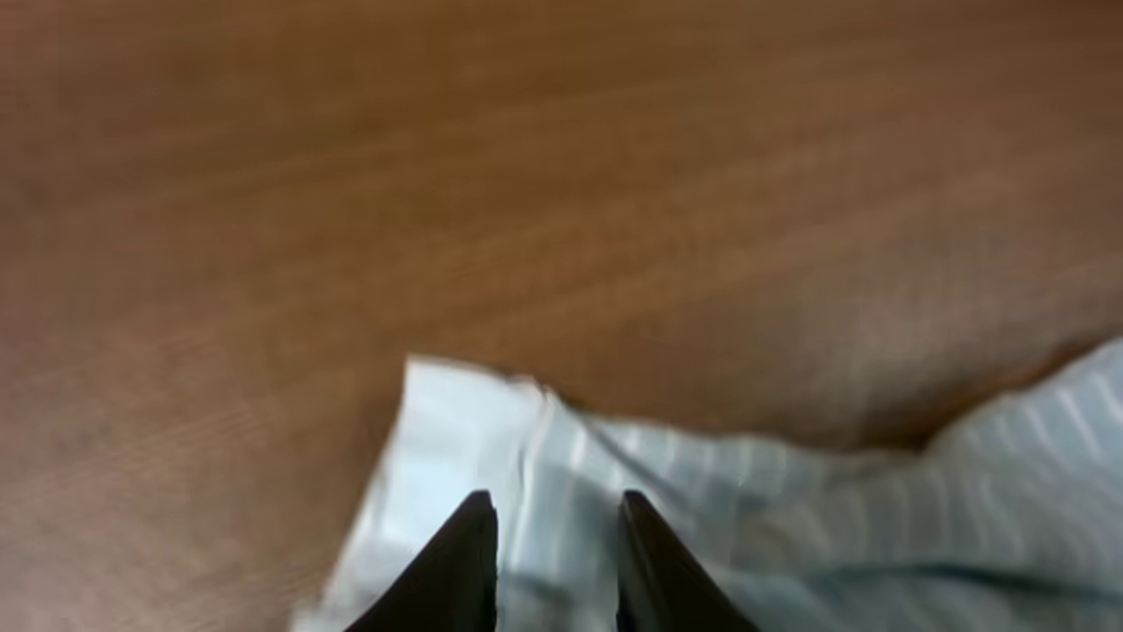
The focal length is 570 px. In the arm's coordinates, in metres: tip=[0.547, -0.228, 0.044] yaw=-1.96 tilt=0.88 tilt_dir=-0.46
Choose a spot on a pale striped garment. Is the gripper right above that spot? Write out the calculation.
Pale striped garment: pixel (957, 536)
Going straight down, the gripper lands at: (538, 535)
Gap right in the image ≈ 0.112 m
Gap up in the image ≈ 0.002 m
Image right, in the arm's axes = (cos(yaw), sin(yaw)) = (cos(-1.96), sin(-1.96)) = (-0.379, -0.925)
Image up, in the arm's axes = (-sin(yaw), cos(yaw)) = (0.925, -0.379)
Move = gap right * image right + gap up * image up = 0.112 * (-0.379, -0.925) + 0.002 * (0.925, -0.379) = (-0.041, -0.104) m
New position = tip + move = (0.547, -0.228) + (-0.041, -0.104) = (0.506, -0.332) m
Length of the move = sqrt((-0.041)^2 + (-0.104)^2) = 0.112 m
Lined up (within 0.02 m)? 0.112 >= 0.02, so no
